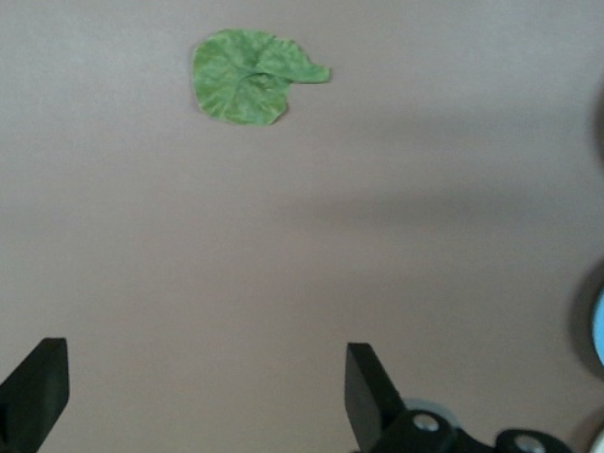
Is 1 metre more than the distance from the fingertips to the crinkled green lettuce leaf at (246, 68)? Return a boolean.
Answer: true
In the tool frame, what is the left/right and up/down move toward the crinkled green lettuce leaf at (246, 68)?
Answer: 1.9 cm right, 16.0 cm up
